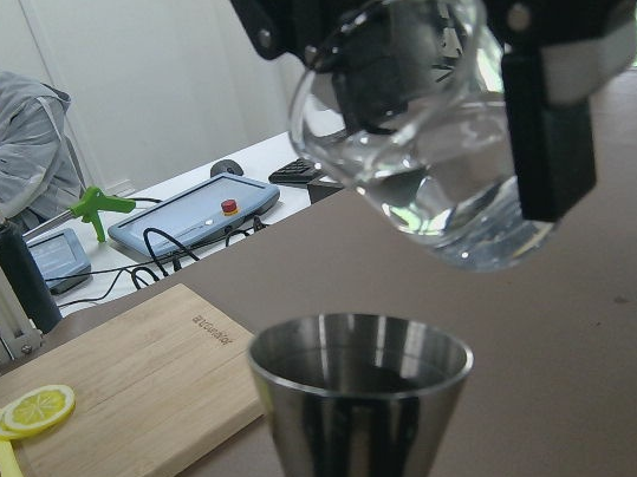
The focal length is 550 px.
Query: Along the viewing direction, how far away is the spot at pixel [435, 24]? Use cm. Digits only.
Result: 13.3
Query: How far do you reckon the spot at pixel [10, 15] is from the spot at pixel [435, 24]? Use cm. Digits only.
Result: 250.6
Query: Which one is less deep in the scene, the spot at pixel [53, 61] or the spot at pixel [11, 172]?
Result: spot at pixel [11, 172]
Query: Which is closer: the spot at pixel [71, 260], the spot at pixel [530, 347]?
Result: spot at pixel [530, 347]
